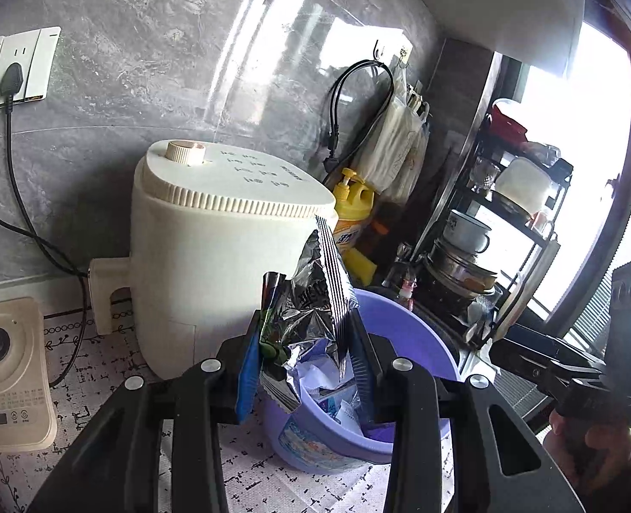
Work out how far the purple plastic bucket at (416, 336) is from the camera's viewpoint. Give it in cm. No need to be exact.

29 cm.

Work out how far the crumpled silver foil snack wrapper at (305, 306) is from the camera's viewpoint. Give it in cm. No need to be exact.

11 cm.

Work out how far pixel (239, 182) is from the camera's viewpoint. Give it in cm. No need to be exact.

20 cm.

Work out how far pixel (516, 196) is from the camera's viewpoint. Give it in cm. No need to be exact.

49 cm.

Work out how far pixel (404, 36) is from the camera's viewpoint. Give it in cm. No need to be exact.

44 cm.

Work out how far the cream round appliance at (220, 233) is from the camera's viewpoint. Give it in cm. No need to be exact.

17 cm.

